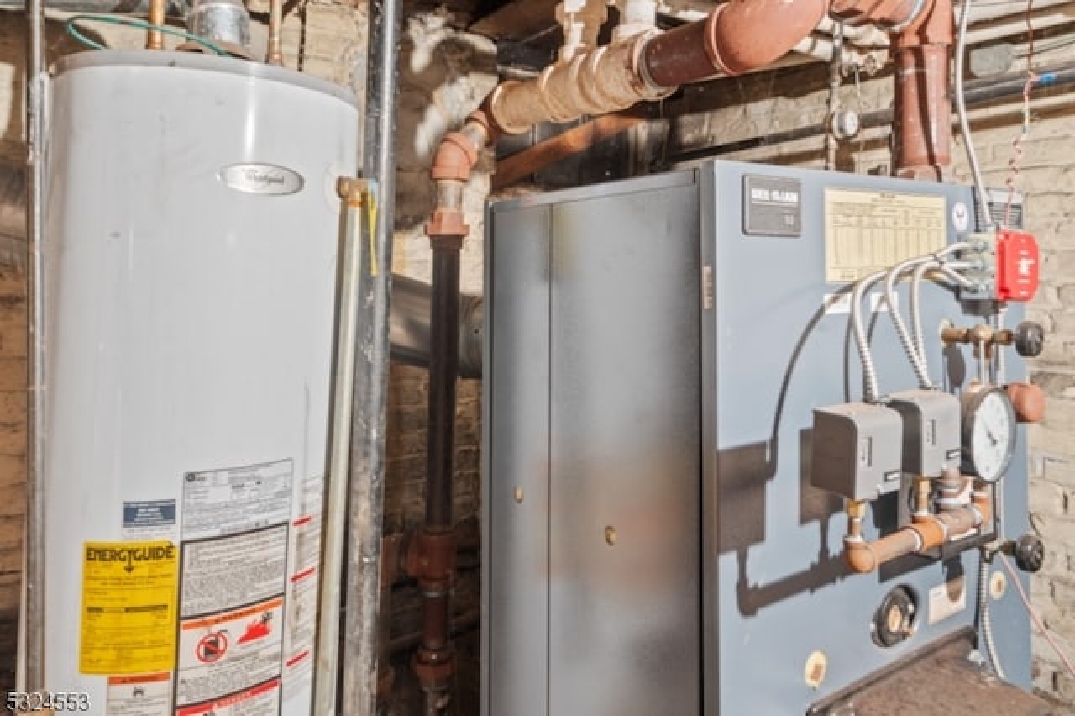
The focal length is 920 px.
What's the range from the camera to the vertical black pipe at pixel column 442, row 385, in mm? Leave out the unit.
1618
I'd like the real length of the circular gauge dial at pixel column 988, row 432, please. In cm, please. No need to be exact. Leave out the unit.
12
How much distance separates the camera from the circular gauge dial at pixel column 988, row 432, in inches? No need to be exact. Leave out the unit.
45
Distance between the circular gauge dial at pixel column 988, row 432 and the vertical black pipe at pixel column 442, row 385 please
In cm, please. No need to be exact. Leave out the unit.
87
